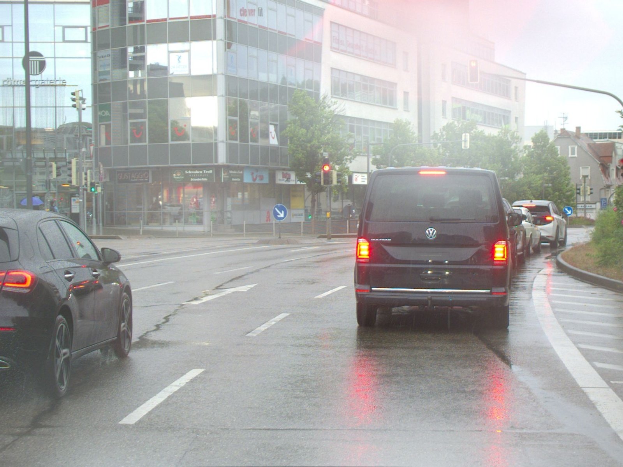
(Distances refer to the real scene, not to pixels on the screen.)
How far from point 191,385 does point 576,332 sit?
6219mm

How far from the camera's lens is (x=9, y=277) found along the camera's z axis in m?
9.27

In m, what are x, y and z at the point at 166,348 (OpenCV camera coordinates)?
(-1.47, 1.16, 13.52)

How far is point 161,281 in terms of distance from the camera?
2403 cm

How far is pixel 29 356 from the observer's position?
9233mm

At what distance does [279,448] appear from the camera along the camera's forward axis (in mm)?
8140

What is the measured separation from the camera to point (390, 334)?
15.6 meters

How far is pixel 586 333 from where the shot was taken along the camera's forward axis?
1549 cm

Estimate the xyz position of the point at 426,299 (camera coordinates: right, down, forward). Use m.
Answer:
(1.33, 0.76, 15.45)

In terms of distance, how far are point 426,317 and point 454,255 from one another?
787mm

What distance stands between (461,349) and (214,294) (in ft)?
22.8

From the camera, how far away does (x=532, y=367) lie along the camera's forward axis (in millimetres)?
12469

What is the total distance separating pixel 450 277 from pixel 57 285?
7039 mm

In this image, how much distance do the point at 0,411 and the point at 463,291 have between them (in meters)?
7.29

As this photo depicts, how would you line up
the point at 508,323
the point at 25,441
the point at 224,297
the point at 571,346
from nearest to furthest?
the point at 25,441 < the point at 571,346 < the point at 508,323 < the point at 224,297

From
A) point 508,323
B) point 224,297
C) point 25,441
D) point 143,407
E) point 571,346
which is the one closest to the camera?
point 25,441

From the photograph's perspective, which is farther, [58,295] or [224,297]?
[224,297]

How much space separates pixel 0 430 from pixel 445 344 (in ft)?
24.1

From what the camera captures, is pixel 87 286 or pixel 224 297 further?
pixel 224 297

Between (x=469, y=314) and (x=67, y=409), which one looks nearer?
(x=67, y=409)

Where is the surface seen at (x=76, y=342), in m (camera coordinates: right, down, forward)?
(-1.65, 0.76, 9.38)

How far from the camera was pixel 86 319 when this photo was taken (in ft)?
30.7

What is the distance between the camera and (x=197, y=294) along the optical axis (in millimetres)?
21305
